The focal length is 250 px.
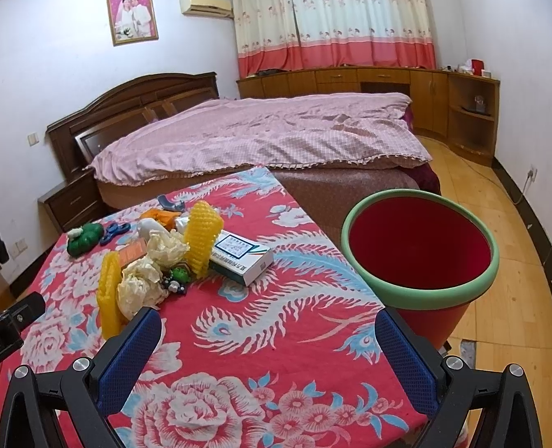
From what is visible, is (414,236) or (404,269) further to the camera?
(404,269)

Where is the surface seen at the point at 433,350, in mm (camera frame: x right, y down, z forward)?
(56, 44, 70)

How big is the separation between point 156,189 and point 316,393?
1197 millimetres

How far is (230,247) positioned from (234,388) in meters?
0.166

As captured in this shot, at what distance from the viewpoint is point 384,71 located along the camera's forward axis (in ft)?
7.584

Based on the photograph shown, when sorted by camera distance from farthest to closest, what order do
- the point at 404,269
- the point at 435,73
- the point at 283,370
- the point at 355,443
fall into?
the point at 435,73, the point at 404,269, the point at 283,370, the point at 355,443

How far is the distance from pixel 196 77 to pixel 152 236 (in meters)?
2.889

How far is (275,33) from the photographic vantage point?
2731 millimetres

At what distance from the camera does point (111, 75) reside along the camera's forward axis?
1.644 metres

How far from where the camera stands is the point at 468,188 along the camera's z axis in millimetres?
1396

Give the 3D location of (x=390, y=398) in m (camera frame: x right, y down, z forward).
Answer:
(0.085, 0.126, 0.141)

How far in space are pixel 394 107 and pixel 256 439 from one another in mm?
1573

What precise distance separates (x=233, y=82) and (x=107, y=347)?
370.0cm

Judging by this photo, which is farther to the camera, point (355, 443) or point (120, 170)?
point (120, 170)

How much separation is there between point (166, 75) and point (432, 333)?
9.217ft

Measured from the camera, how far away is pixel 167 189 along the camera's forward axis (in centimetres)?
110.3

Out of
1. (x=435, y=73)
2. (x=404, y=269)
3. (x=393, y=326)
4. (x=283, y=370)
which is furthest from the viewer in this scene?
(x=435, y=73)

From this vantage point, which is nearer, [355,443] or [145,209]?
[355,443]

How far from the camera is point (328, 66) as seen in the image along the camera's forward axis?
108.60 inches

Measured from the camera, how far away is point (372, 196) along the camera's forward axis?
1.332 ft

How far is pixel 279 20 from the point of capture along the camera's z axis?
261.2cm

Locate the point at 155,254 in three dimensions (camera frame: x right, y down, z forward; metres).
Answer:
(-0.135, 0.034, 0.263)

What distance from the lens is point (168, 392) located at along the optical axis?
0.169 meters
